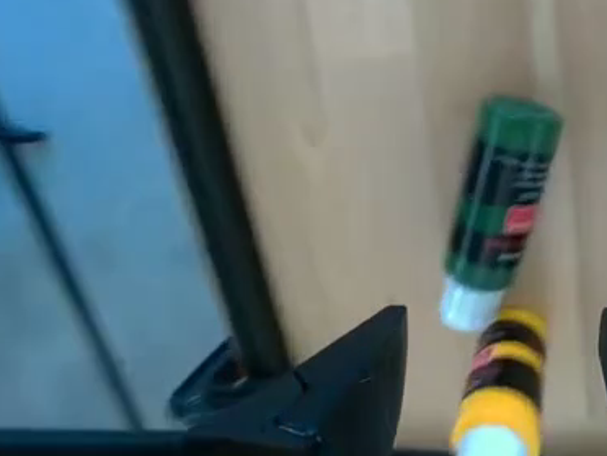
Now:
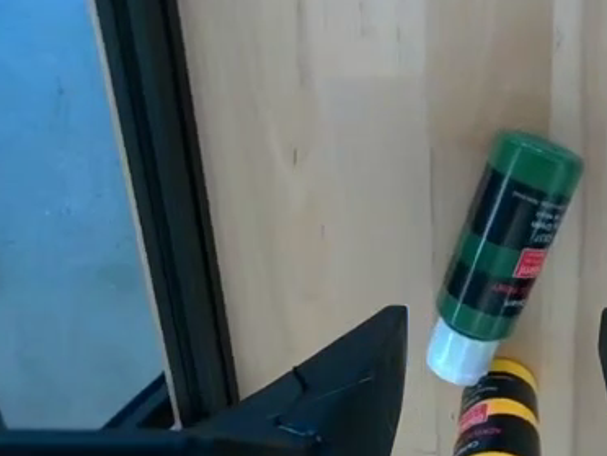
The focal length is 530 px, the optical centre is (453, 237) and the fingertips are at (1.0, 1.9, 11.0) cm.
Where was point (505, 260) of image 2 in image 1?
[498, 218]
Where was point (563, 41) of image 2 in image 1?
[539, 7]
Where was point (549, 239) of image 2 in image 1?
[535, 195]
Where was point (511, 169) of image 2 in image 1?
[493, 137]
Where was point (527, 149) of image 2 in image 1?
[505, 117]
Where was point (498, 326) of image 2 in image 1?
[500, 277]
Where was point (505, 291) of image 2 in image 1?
[501, 246]
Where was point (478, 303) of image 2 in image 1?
[479, 259]
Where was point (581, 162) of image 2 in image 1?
[561, 120]
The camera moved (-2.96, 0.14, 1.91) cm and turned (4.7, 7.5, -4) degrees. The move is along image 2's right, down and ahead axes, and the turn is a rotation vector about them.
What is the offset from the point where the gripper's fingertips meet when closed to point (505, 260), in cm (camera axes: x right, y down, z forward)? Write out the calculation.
Match in image 1: (498, 218)
Lens distortion: small
Without the rotation = (498, 218) rotated by (-4.7, -7.5, 4) degrees = (428, 262)
Parallax in x = 428 - 505 = -77 px
Pixels from centre = 428 - 453 = -25 px
Depth = (focal length · move right - pixels from centre · move ahead) / parallax = (530 · (-2.96) - (-25) · 1.91) / (-77) = (-1568.8 - (-47.75)) / (-77) = -1521.05 / (-77) = 19.8 cm
Right of the camera = (x - centre x) · depth / focal length = (505 - 453) · 19.8 / 530 = 1.9 cm
Down from the camera = (y - centre y) · depth / focal length = (260 - 237) · 19.8 / 530 = 0.9 cm
From the fingertips = (right, down, depth) - fingertips = (1.9, 0.9, 19.8) - (1.0, 1.9, 11.0) = (0.9, -1.0, 8.8) cm
Between the fingers? no
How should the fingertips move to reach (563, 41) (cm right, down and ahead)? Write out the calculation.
Match in image 1: (539, 7)
Lens distortion: small
Without the rotation = (539, 7) rotated by (-4.7, -7.5, 4) degrees = (481, 64)
Parallax in x = 481 - 563 = -82 px
Pixels from centre = 481 - 453 = 28 px
Depth = (focal length · move right - pixels from centre · move ahead) / parallax = (530 · (-2.96) - 28 · 1.91) / (-82) = (-1568.8 - 53.48) / (-82) = -1622.28 / (-82) = 19.8 cm
Right of the camera = (x - centre x) · depth / focal length = (563 - 453) · 19.8 / 530 = 4.1 cm
Down from the camera = (y - centre y) · depth / focal length = (41 - 237) · 19.8 / 530 = -7.3 cm
From the fingertips = (right, down, depth) - fingertips = (4.1, -7.3, 19.8) - (1.0, 1.9, 11.0) = (3.1, -9.2, 8.8) cm
Between the fingers? no
